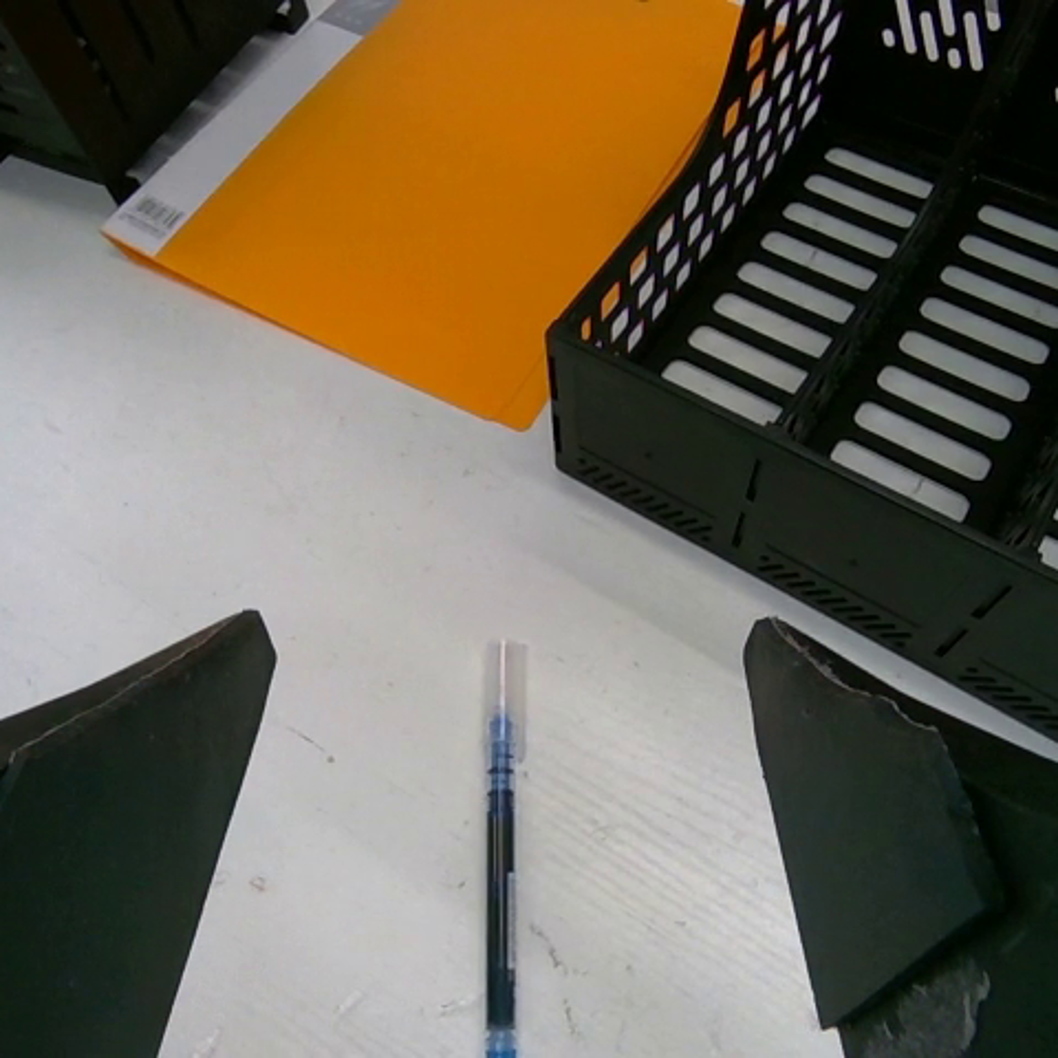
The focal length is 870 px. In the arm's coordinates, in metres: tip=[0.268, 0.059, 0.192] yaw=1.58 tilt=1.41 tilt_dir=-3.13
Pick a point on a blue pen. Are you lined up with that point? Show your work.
Blue pen: pixel (497, 882)
Spot straight below the gripper: (547, 838)
Offset right in the picture ≈ -0.017 m
Offset up in the picture ≈ -0.016 m
Picture right, in the arm's axes = (cos(yaw), sin(yaw)) = (cos(1.58), sin(1.58)) = (-0.009, 1.000)
Picture up, in the arm's axes = (-sin(yaw), cos(yaw)) = (-1.000, -0.009)
Move = offset right × picture right + offset up × picture up = -0.017 × (-0.009, 1.000) + (-0.016) × (-1.000, -0.009) = (0.016, -0.017) m
New position = tip + move = (0.268, 0.059) + (0.016, -0.017) = (0.284, 0.042) m
Length of the move = √(0.016² + (-0.017)²) = 0.023 m
Lined up (within 0.02 m)? 0.023 ≥ 0.02, so no
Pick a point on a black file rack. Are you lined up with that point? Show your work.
Black file rack: pixel (895, 530)
Spot straight below the gripper: (547, 838)
Offset right in the picture ≈ 0.111 m
Offset up in the picture ≈ 0.076 m
Picture right, in the arm's axes = (cos(yaw), sin(yaw)) = (cos(1.58), sin(1.58)) = (-0.009, 1.000)
Picture up, in the arm's axes = (-sin(yaw), cos(yaw)) = (-1.000, -0.009)
Move = offset right × picture right + offset up × picture up = 0.111 × (-0.009, 1.000) + 0.076 × (-1.000, -0.009) = (-0.077, 0.110) m
New position = tip + move = (0.268, 0.059) + (-0.077, 0.110) = (0.191, 0.169) m
Length of the move = √((-0.077)² + 0.110²) = 0.134 m
Lined up (within 0.02 m)? 0.134 ≥ 0.02, so no
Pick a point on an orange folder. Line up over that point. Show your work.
Orange folder: pixel (455, 177)
Spot straight below the gripper: (547, 838)
Offset right in the picture ≈ -0.048 m
Offset up in the picture ≈ 0.330 m
Picture right, in the arm's axes = (cos(yaw), sin(yaw)) = (cos(1.58), sin(1.58)) = (-0.009, 1.000)
Picture up, in the arm's axes = (-sin(yaw), cos(yaw)) = (-1.000, -0.009)
Move = offset right × picture right + offset up × picture up = -0.048 × (-0.009, 1.000) + 0.330 × (-1.000, -0.009) = (-0.330, -0.051) m
New position = tip + move = (0.268, 0.059) + (-0.330, -0.051) = (-0.062, 0.008) m
Length of the move = √((-0.330)² + (-0.051)²) = 0.334 m
Lined up to begin with (within 0.02 m)? 0.334 ≥ 0.02, so no
